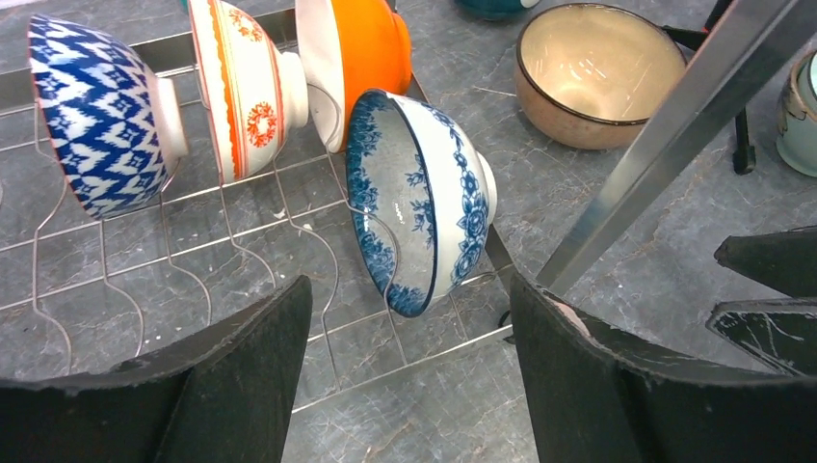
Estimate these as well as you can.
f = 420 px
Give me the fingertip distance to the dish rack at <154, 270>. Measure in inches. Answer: 9.5in
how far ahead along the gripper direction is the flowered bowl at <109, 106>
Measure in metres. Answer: 0.105m
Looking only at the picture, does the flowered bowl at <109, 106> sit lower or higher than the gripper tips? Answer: Higher
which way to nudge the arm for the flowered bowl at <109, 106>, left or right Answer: Left
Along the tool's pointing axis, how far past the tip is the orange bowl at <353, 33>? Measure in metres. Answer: 0.144m
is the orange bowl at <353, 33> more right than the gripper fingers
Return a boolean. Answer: False
